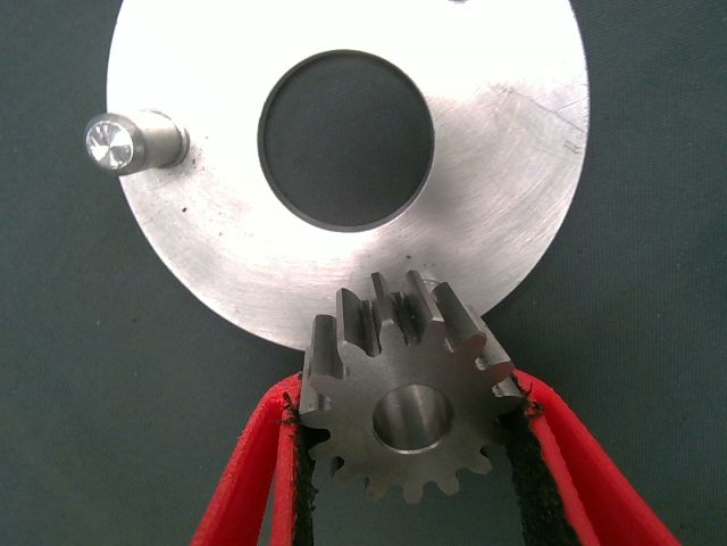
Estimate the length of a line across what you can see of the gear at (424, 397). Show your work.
True size ~ 4.1 cm
Endpoints: (311, 345), (504, 435)
Apparent size = sqrt((504 - 311)**2 + (435 - 345)**2) = 213 px
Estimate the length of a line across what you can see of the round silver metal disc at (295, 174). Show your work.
True size ~ 12.9 cm
Endpoints: (139, 174), (578, 174)
Apparent size = 578 - 139 = 439 px
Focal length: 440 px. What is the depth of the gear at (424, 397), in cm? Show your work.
Depth = focal length * true size / apparent size = 440 * 4.1 / 213 = 8.5 cm
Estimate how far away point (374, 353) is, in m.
0.077
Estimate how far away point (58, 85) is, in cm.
12.7
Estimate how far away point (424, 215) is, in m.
0.132
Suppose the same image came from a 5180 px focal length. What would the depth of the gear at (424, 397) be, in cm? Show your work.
Depth = focal length * true size / apparent size = 5180 * 4.1 / 213 = 99.7 cm
